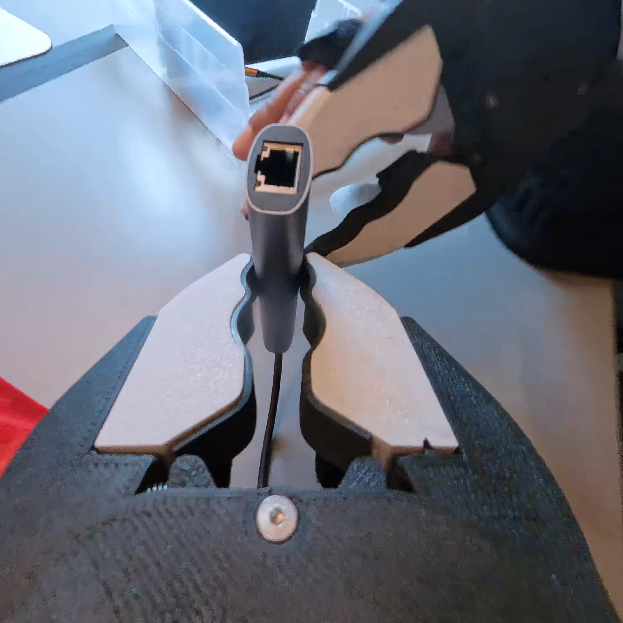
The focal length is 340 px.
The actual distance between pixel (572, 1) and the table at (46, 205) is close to 0.313 m.
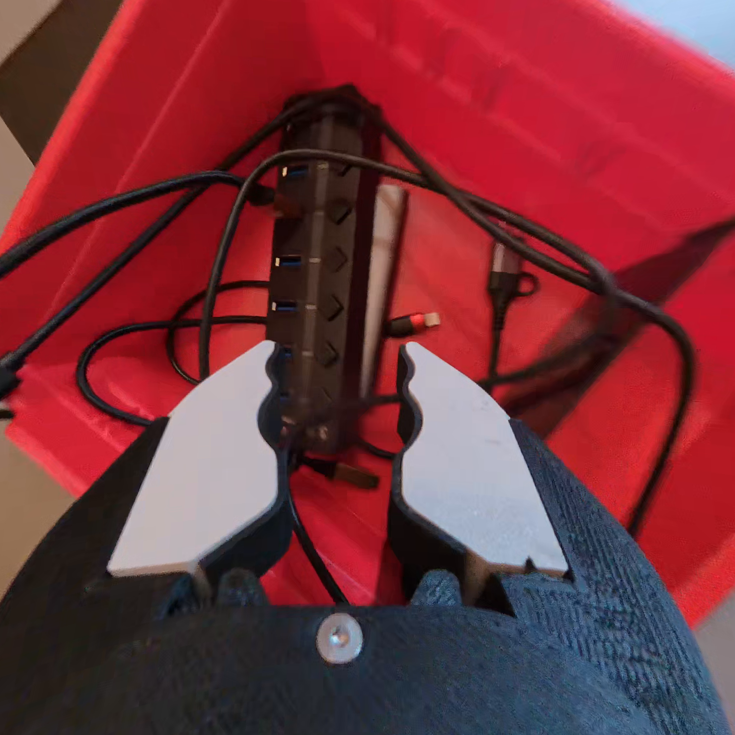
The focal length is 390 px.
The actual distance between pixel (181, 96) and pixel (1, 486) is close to 0.277 m.
